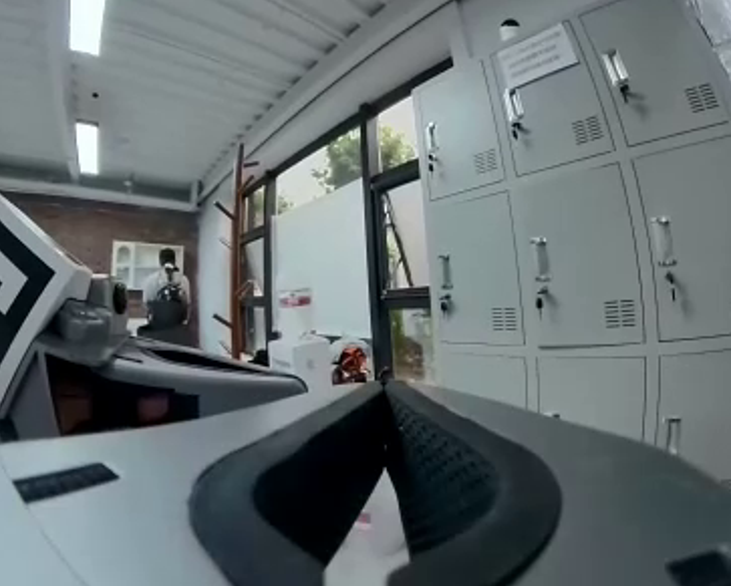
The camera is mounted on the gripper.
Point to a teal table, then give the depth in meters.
no teal table in this image
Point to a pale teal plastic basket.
no pale teal plastic basket in view
